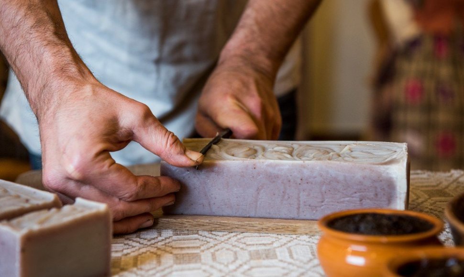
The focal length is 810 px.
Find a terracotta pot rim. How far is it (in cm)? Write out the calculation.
Location: (381, 238)
Edge pixels: (317, 225), (442, 227)
Size in the image = sqrt((442 - 317)^2 + (227 - 225)^2) = 125 px
Physical size: about 9.6 cm
Depth = focal length * physical size / size in the image = 810 * 9.6 / 125 = 62.2 cm
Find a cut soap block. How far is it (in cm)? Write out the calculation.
Location: (291, 178)
Edge pixels: (162, 175), (407, 173)
Size in the image = sqrt((407 - 162)^2 + (175 - 173)^2) = 245 px
Physical size: about 24.0 cm
Depth = focal length * physical size / size in the image = 810 * 24.0 / 245 = 79.3 cm
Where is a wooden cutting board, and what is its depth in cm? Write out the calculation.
Location: (203, 221)
Edge pixels: (18, 178), (317, 233)
Size in the image = sqrt((317 - 18)^2 + (233 - 178)^2) = 304 px
Physical size: about 29.4 cm
Depth = focal length * physical size / size in the image = 810 * 29.4 / 304 = 78.3 cm
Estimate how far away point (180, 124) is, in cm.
110.4
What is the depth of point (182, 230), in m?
0.79
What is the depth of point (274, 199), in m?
0.80
